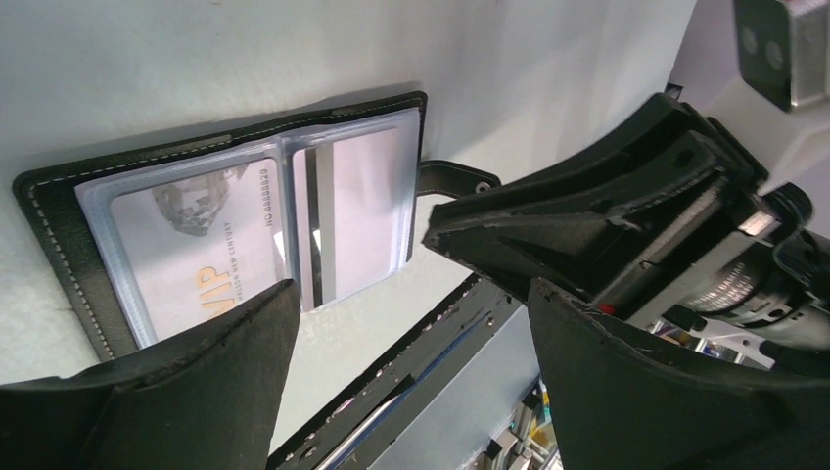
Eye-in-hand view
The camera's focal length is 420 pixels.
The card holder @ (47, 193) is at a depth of 0.11 metres.
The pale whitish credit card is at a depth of 0.15 metres.
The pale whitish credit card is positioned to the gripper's left.
